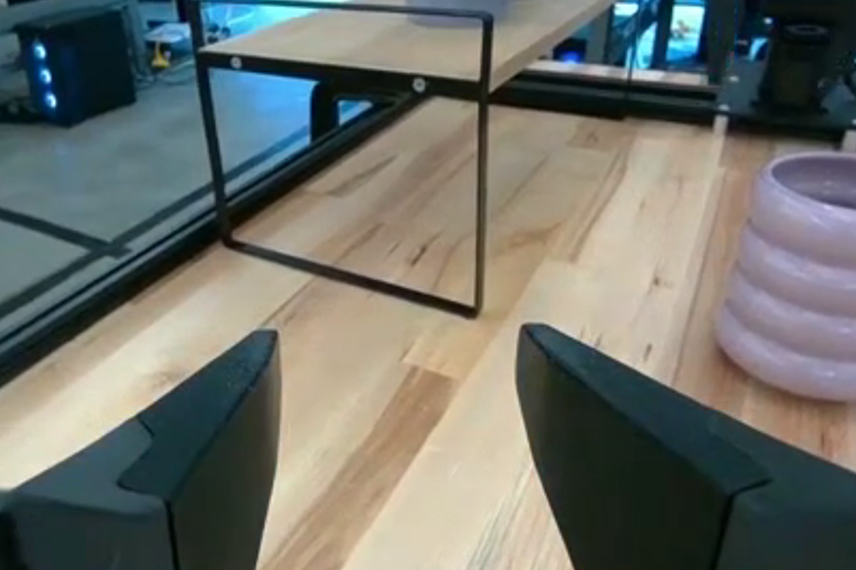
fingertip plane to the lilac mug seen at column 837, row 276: 0.19 m
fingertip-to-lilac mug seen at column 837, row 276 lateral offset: 0.22 m right
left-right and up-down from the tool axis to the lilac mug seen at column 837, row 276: 0.22 m right and 0.07 m down
